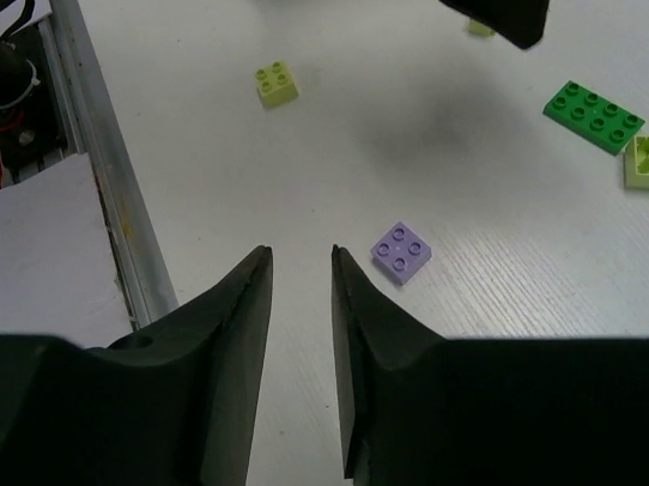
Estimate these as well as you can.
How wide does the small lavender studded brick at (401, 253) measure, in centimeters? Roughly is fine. 3 centimeters
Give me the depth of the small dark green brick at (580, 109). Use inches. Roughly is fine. 14 inches
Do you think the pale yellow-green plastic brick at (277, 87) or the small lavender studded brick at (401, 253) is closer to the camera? the small lavender studded brick
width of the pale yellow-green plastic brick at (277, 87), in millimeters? 32 millimeters
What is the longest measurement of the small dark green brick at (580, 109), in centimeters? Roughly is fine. 6 centimeters
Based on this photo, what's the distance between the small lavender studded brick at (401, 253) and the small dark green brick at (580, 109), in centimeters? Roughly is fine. 18 centimeters
